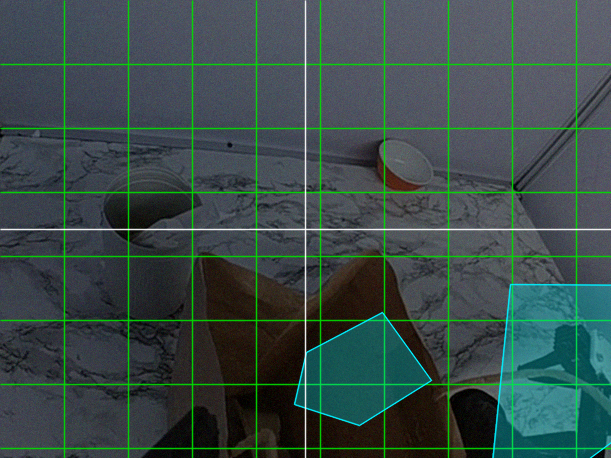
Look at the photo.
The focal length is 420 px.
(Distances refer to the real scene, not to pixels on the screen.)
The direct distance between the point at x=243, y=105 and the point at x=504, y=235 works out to 59.9 cm.
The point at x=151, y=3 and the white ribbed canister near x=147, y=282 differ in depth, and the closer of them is the white ribbed canister near x=147, y=282.
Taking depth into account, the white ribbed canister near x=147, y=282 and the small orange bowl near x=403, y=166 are 56.0 cm apart.
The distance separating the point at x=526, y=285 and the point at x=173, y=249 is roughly 69.0 cm.
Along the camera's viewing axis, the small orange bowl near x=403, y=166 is 80.2 cm out.
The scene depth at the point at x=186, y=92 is 62.7 cm.
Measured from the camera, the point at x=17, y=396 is 36.2 cm away.
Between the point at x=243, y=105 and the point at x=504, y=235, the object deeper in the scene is the point at x=504, y=235.
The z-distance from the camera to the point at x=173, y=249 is 37.6 cm.
